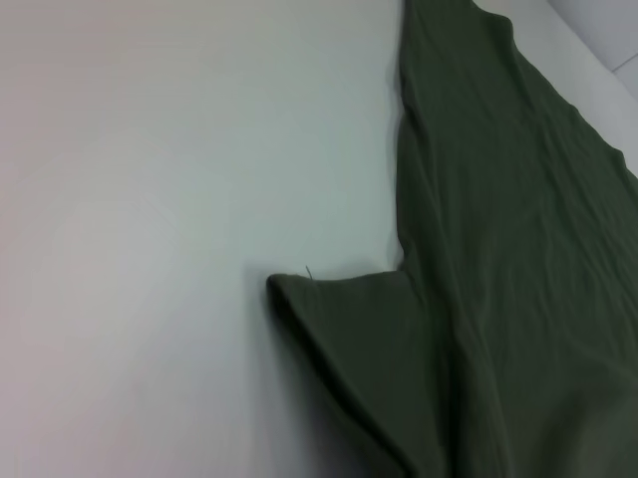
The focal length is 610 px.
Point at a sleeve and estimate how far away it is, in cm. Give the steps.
Pixel: (362, 331)
Endpoints: (348, 279), (361, 449)
Apparent size = sqrt((361 - 348)**2 + (449 - 279)**2) = 170 px
True size ~ 7.2 cm
Depth = focal length * true size / apparent size = 610 * 7.2 / 170 = 25.8 cm
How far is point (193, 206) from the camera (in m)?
0.22
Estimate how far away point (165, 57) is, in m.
0.25
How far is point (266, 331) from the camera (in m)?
0.22
